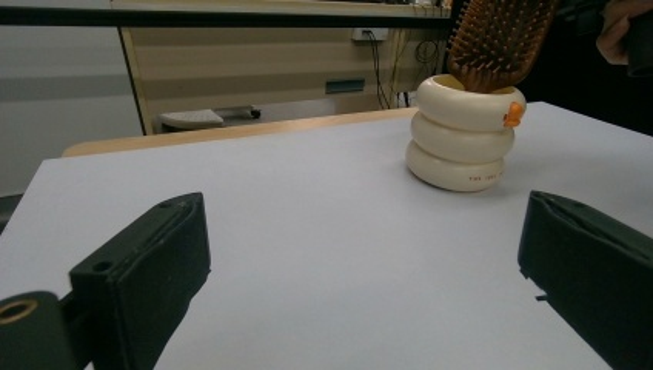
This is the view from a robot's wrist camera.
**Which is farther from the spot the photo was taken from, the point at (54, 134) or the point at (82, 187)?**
the point at (54, 134)

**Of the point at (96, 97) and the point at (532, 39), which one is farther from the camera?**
the point at (96, 97)

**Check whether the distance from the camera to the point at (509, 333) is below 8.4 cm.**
nope

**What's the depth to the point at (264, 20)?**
103.9 cm

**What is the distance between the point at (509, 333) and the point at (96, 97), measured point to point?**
141.0 cm

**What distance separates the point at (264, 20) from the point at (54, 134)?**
84.3 cm

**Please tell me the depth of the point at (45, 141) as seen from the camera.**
116.4 cm

